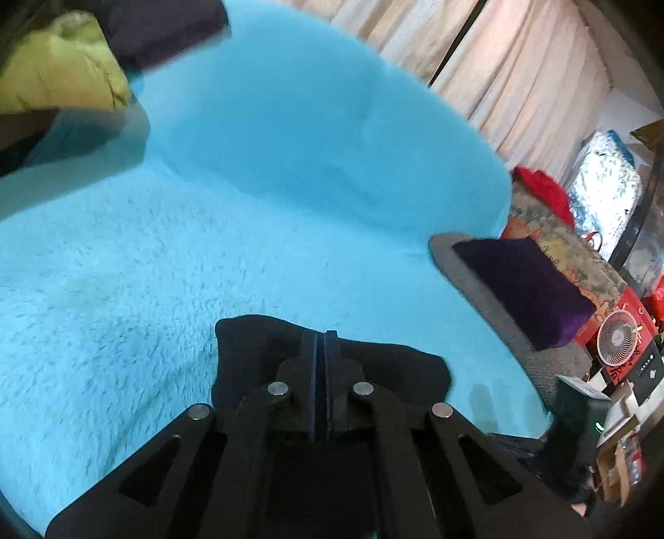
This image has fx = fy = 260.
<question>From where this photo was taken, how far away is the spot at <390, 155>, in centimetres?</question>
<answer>59.4</answer>
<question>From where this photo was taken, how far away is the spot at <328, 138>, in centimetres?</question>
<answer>52.4</answer>
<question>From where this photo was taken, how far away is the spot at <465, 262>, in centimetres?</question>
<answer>67.3</answer>
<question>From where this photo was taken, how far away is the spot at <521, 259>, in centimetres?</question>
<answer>63.4</answer>
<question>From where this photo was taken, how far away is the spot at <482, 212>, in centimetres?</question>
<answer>79.6</answer>
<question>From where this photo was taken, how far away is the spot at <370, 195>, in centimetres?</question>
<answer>62.7</answer>
